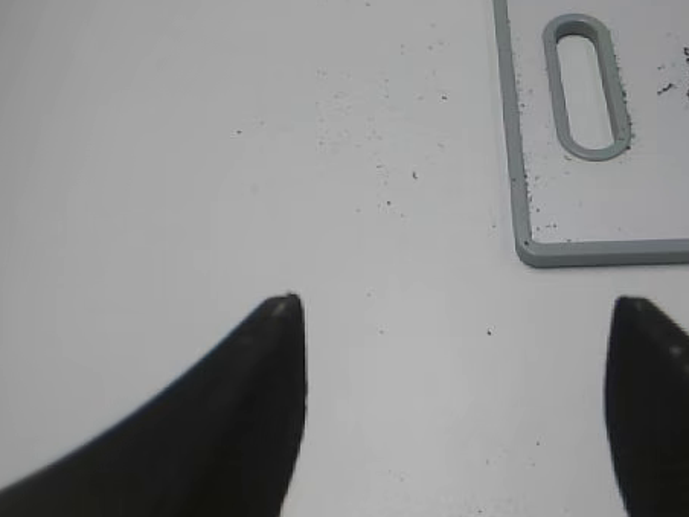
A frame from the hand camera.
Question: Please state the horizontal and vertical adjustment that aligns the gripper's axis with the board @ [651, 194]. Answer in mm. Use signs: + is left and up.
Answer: (-104, -82)

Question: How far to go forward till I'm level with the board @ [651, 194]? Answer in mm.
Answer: 253

